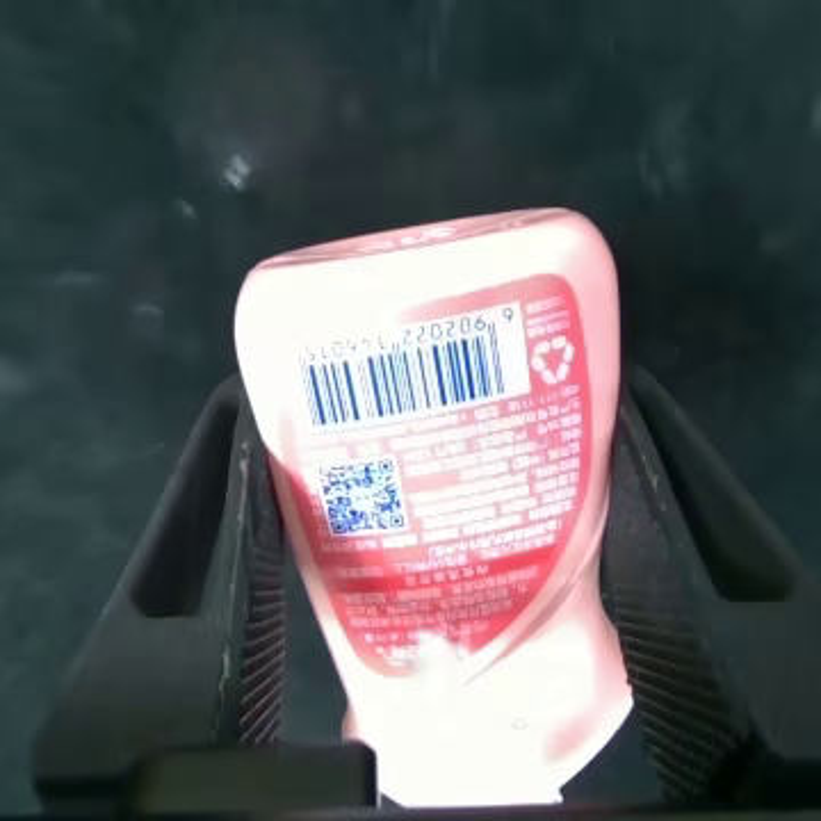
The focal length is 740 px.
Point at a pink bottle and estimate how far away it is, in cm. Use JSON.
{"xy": [432, 331], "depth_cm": 9.6}
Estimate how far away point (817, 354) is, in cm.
13.4
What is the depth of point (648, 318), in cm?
13.1
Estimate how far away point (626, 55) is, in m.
0.119
